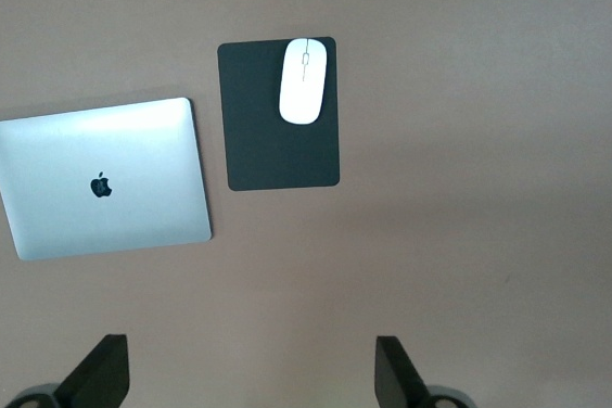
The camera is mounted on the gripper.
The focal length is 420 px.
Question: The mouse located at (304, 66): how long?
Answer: 11.4 cm

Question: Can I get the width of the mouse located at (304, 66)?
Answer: 5.6 cm

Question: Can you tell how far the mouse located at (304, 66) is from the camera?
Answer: 56.0 cm

